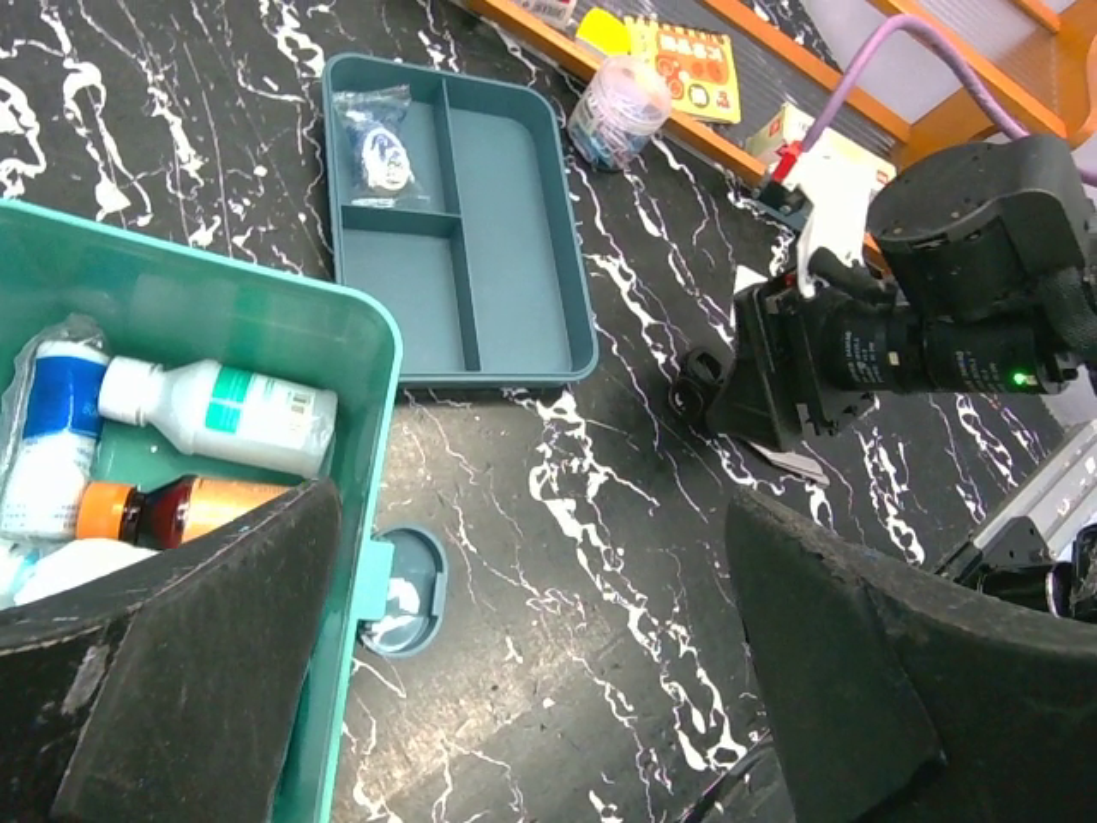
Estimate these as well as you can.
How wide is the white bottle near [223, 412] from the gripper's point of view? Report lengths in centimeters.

approx. 4.1cm

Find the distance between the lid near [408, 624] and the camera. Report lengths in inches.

approx. 9.9in

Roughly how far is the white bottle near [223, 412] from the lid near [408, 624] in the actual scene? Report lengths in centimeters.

approx. 13.2cm

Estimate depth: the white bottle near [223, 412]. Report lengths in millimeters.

approx. 302mm

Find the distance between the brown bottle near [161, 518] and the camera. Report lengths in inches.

approx. 11.1in

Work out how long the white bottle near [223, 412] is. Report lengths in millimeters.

approx. 101mm

